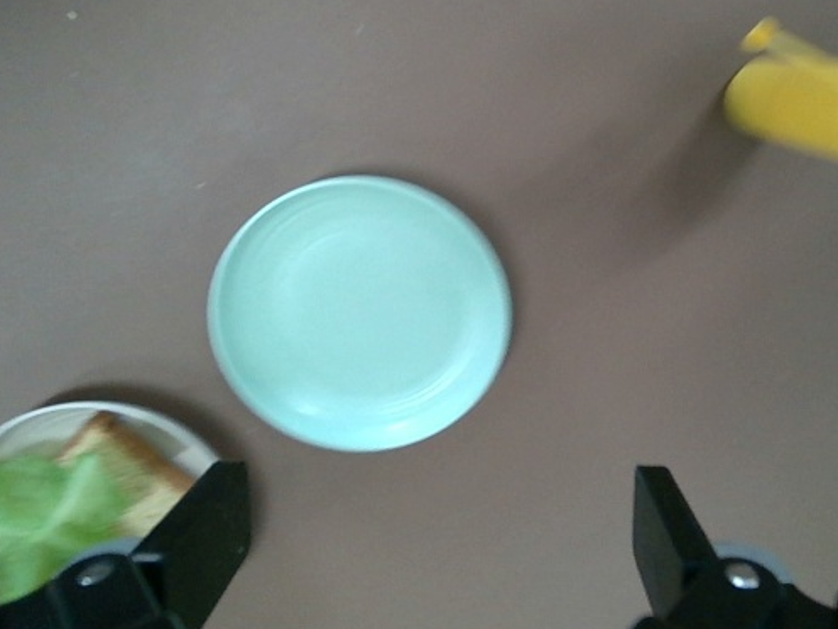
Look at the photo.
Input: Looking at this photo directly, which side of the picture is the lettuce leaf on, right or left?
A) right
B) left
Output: B)
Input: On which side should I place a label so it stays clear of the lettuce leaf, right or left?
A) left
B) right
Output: B)
